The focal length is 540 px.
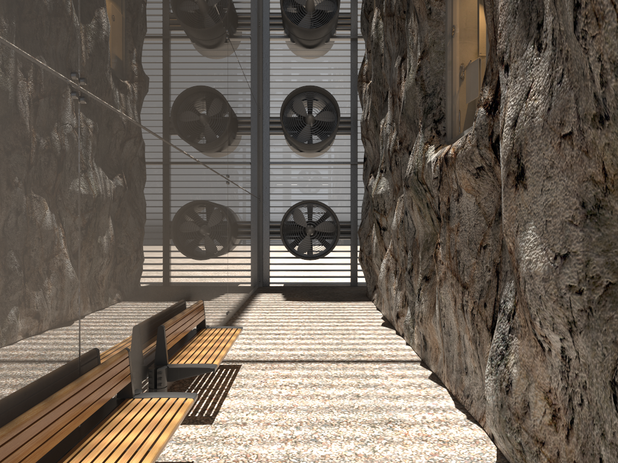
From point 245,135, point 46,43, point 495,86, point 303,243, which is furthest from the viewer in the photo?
point 303,243

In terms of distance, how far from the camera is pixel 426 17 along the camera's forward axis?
6179mm

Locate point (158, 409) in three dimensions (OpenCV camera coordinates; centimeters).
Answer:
(-101, 119, 358)

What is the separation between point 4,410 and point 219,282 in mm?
6052

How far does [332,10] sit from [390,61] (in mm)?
7088

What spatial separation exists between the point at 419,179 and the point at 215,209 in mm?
3334

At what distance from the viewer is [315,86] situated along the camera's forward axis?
559 inches

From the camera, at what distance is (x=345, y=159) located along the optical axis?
1569cm

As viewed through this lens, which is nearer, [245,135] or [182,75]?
[182,75]

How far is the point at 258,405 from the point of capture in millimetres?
5013

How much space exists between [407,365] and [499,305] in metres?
2.69

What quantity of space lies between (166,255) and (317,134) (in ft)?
35.3

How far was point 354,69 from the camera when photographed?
612 inches

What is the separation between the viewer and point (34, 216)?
2781 millimetres

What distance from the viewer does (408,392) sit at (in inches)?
213

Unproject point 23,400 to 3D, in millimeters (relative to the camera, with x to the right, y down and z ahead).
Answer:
(-1428, 847, 2679)

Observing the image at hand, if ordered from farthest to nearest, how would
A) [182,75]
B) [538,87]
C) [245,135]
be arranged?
[245,135], [182,75], [538,87]

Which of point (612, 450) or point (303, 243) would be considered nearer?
point (612, 450)

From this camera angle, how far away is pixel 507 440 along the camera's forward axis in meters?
3.56

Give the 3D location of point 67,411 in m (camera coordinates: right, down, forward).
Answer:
(-1.29, 0.96, 2.86)

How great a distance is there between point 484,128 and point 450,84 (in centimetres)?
192

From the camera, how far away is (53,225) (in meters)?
2.99
